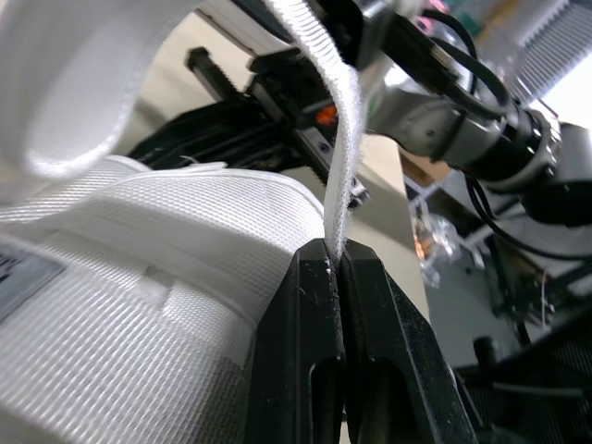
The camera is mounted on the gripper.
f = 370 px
Of the two, pixel (215, 105) and pixel (98, 186), which is closest to the camera? pixel (98, 186)
Tell me whether pixel (274, 205) is closer to the camera than pixel (94, 358). Yes or no? no
Can you measure pixel (98, 186) to pixel (274, 205)? 50 mm
In this picture, how far from the camera is pixel (251, 43)? 328 mm
Verify: pixel (181, 408) has smaller depth from the camera than pixel (251, 148). Yes or no? yes
